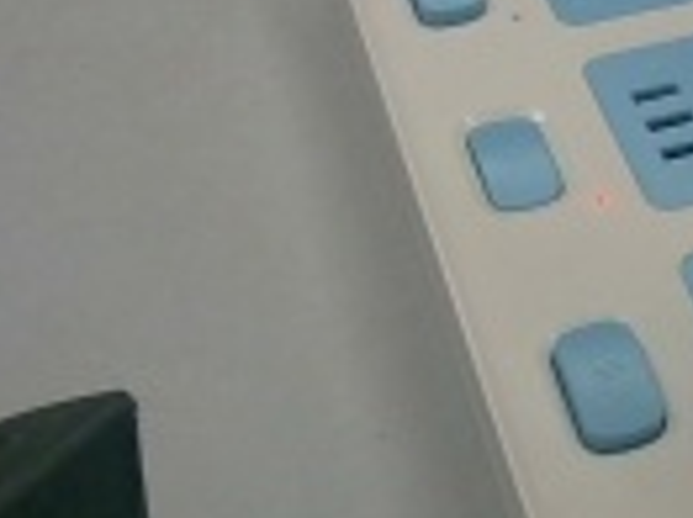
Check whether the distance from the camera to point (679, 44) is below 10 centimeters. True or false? False
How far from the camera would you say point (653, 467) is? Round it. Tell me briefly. Close to 14 centimeters.
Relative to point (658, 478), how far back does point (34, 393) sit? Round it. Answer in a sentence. That's about 6 centimeters.
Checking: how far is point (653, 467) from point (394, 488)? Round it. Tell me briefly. Just about 5 centimeters.
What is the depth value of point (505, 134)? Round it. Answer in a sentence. It's roughly 17 centimeters from the lens.
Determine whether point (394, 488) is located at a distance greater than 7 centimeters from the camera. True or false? True
